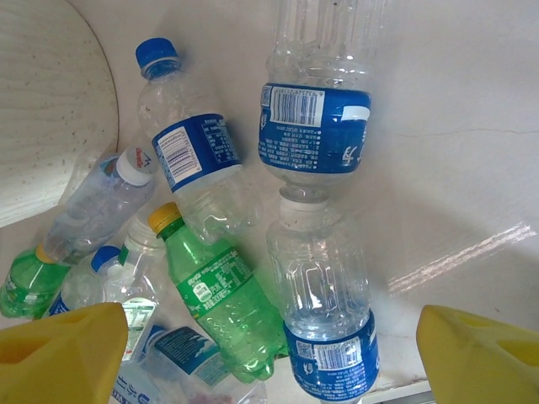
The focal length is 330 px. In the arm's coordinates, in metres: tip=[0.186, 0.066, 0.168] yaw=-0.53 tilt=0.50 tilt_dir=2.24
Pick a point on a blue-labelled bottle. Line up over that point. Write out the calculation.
Blue-labelled bottle: pixel (317, 279)
Where the gripper would land: (375, 193)
Gap right in the image ≈ -0.019 m
Gap up in the image ≈ -0.044 m
Image right, in the arm's axes = (cos(yaw), sin(yaw)) = (cos(-0.53), sin(-0.53)) = (0.863, -0.506)
Image up, in the arm's axes = (-sin(yaw), cos(yaw)) = (0.506, 0.863)
Move = gap right * image right + gap up * image up = -0.019 * (0.863, -0.506) + (-0.044) * (0.506, 0.863) = (-0.039, -0.028) m
Goal = tip + move = (0.186, 0.066) + (-0.039, -0.028) = (0.147, 0.038) m
Length of the move = sqrt((-0.039)^2 + (-0.028)^2) = 0.048 m
Lined up to begin with (within 0.02 m)? 0.048 >= 0.02, so no
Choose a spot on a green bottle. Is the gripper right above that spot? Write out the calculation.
Green bottle: pixel (219, 295)
Where the gripper would land: (375, 193)
Gap right in the image ≈ -0.097 m
Gap up in the image ≈ -0.080 m
Image right, in the arm's axes = (cos(yaw), sin(yaw)) = (cos(-0.53), sin(-0.53)) = (0.863, -0.506)
Image up, in the arm's axes = (-sin(yaw), cos(yaw)) = (0.506, 0.863)
Move = gap right * image right + gap up * image up = -0.097 * (0.863, -0.506) + (-0.080) * (0.506, 0.863) = (-0.124, -0.020) m
Goal = tip + move = (0.186, 0.066) + (-0.124, -0.020) = (0.062, 0.046) m
Length of the move = sqrt((-0.124)^2 + (-0.020)^2) = 0.126 m
Lined up (within 0.02 m)? 0.126 >= 0.02, so no
